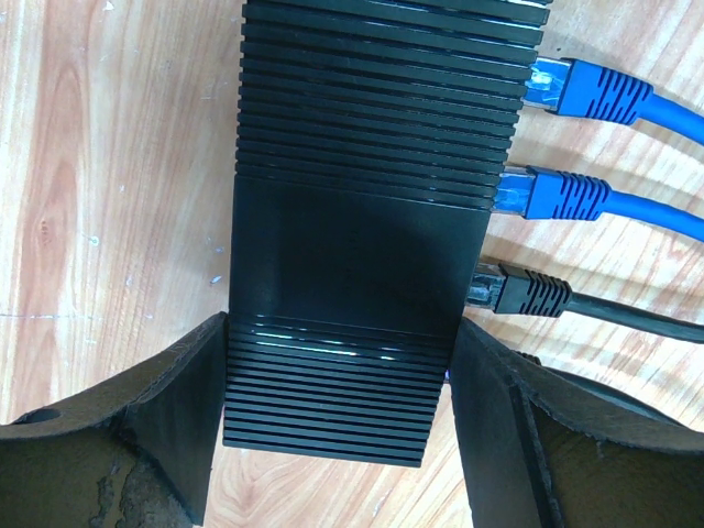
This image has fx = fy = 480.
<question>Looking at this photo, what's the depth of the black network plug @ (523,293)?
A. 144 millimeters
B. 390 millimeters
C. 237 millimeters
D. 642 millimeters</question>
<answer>A</answer>
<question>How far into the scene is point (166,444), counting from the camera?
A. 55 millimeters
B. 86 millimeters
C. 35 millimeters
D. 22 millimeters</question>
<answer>B</answer>
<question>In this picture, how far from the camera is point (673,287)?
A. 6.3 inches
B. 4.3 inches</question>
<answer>A</answer>
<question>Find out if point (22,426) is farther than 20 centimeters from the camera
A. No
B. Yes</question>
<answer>A</answer>
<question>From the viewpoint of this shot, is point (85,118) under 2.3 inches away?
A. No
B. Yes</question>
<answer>A</answer>
